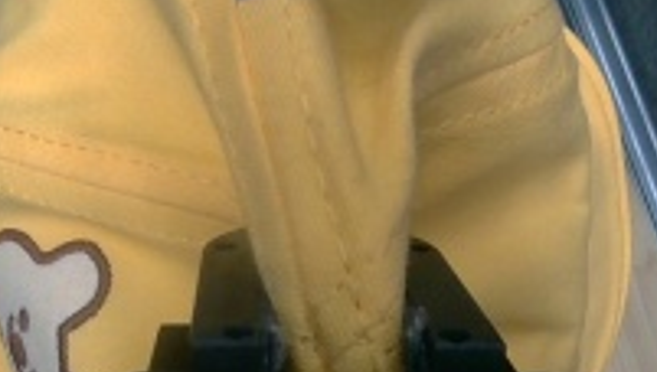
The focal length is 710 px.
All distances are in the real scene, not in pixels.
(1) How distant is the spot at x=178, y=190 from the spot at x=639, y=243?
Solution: about 45.6 cm
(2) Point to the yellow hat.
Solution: x=338, y=194
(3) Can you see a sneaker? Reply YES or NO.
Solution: NO
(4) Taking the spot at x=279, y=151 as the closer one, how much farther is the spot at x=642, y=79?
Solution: about 128.9 cm
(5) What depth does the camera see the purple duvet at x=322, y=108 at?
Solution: There isn't a purple duvet in this view.
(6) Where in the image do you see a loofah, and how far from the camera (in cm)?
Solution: I don't see the loofah anywhere in the frame.
